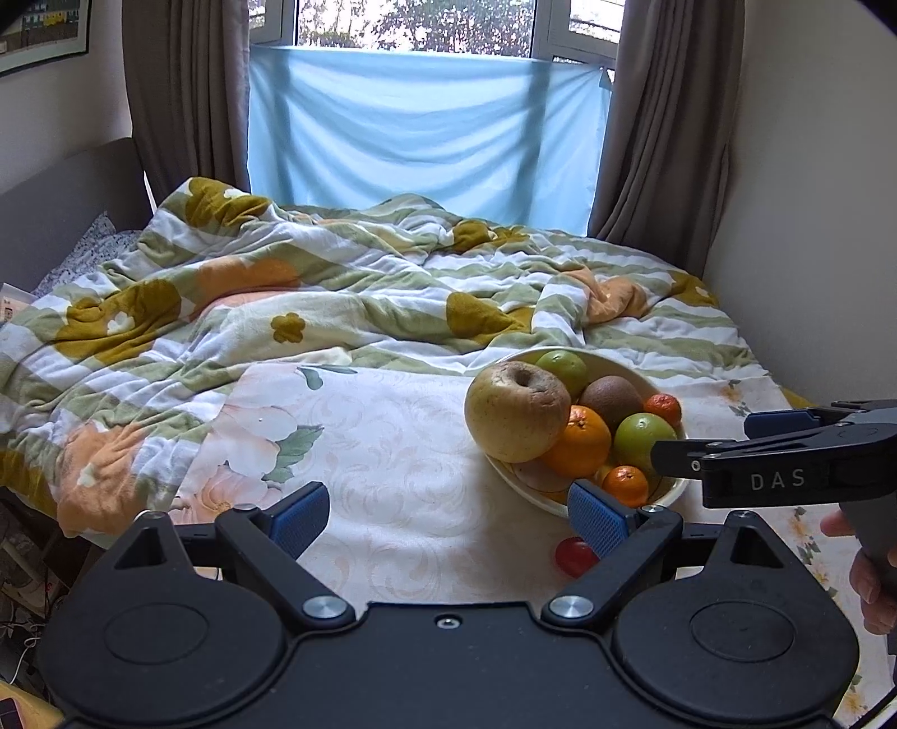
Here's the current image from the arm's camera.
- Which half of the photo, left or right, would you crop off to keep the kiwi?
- Left
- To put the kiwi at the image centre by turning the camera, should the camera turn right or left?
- Right
